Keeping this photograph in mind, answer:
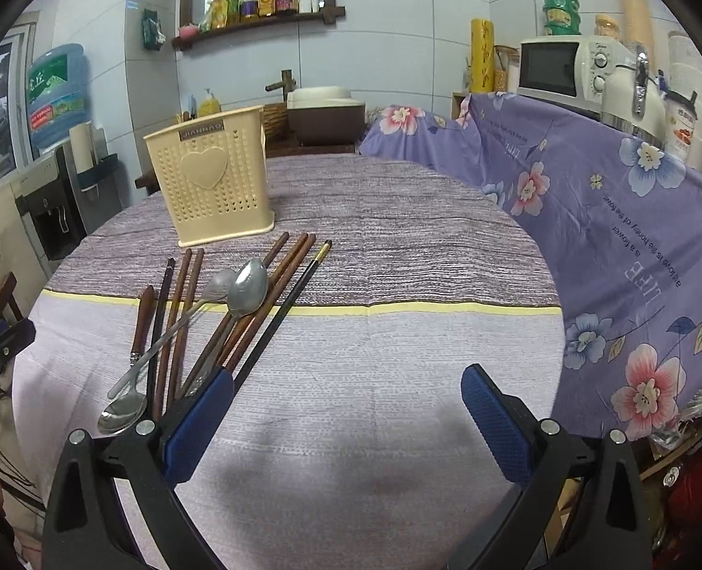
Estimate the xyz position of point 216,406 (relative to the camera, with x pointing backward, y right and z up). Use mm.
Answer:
(-87, -48, -44)

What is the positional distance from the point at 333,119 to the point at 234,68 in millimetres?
714

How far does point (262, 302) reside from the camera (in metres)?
0.231

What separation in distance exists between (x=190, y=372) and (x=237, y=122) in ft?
0.813

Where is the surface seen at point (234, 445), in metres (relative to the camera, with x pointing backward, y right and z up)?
(-0.139, -0.069, -0.096)

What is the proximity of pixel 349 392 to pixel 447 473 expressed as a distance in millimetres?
80

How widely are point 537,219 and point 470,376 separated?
664 millimetres

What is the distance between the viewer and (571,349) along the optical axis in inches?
17.81

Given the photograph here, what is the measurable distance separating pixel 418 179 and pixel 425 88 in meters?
0.936

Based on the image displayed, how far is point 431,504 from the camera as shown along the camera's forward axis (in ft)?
0.364

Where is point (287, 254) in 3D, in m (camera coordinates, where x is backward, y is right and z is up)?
(-0.302, -0.069, 0.034)

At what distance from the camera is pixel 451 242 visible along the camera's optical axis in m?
0.301

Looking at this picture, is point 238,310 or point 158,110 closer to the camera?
point 238,310

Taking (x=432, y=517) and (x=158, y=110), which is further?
(x=158, y=110)

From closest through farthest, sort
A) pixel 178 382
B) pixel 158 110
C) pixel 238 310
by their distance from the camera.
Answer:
pixel 178 382, pixel 238 310, pixel 158 110

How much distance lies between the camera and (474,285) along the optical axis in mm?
245

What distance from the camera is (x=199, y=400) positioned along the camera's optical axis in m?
0.077

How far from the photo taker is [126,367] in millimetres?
178

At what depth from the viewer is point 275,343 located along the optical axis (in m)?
0.206

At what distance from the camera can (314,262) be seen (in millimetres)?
279

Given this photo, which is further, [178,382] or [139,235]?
[139,235]

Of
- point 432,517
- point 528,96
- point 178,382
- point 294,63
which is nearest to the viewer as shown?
point 432,517

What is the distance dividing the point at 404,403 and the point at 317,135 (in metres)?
0.795
